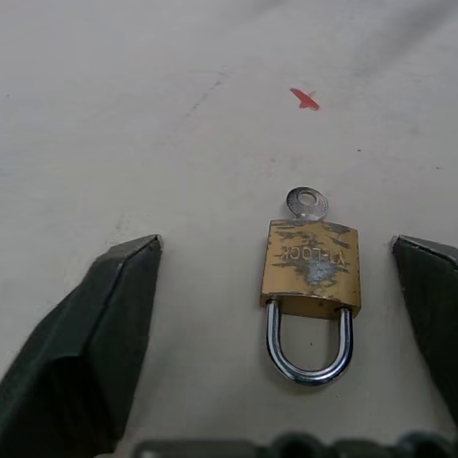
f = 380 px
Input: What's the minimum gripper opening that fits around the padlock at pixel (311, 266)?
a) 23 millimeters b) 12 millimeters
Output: a)
